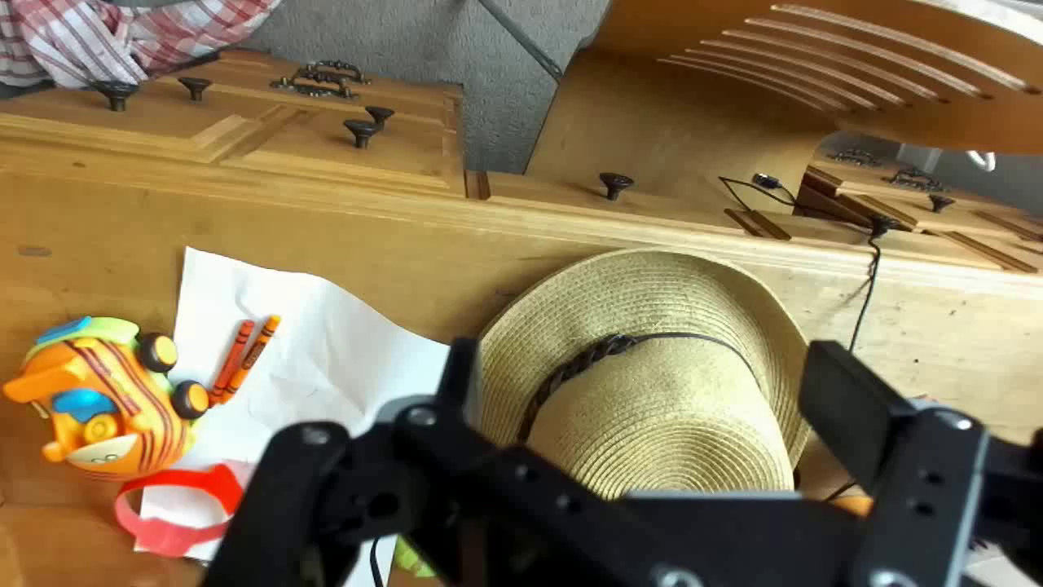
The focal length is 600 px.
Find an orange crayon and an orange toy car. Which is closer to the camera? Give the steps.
Orange crayon: pixel (266, 335), depth: about 43.5 cm
Orange toy car: pixel (92, 381), depth: about 38.0 cm
Compare the depths: 38.0 < 43.5
Answer: orange toy car
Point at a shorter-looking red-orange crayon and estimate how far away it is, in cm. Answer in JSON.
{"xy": [218, 398], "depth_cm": 45.3}
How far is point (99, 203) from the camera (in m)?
0.384
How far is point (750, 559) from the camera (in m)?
0.084
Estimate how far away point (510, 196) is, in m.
0.435
